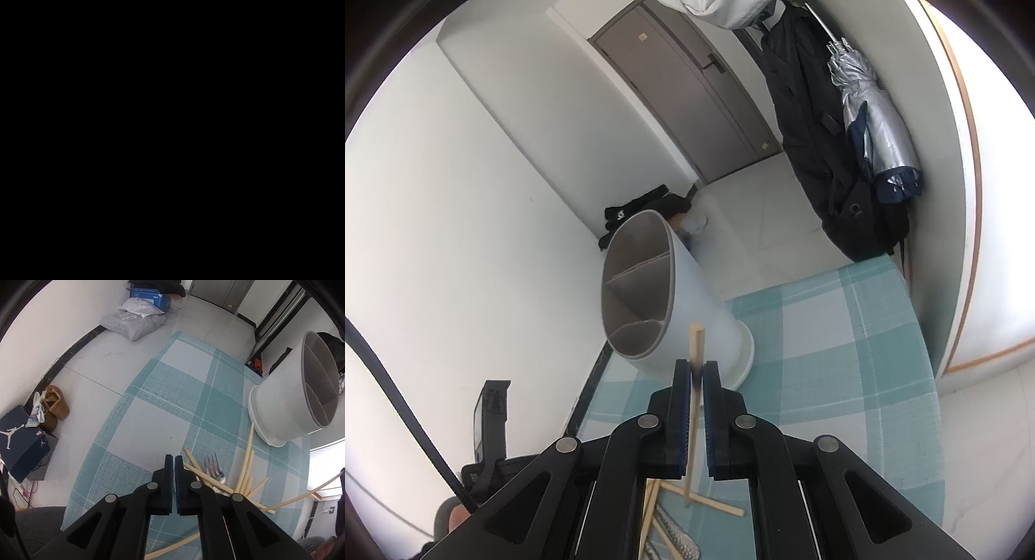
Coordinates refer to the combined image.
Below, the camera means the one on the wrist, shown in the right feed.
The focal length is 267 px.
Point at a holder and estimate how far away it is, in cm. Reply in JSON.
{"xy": [690, 310], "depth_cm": 21.0}
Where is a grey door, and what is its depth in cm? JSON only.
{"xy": [690, 85], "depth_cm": 175.9}
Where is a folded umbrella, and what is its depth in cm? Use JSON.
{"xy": [875, 124], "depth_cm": 20.5}
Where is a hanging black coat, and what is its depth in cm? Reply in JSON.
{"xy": [819, 150], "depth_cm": 30.9}
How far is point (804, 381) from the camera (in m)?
0.222
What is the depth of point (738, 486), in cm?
18.3
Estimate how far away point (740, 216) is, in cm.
155.7
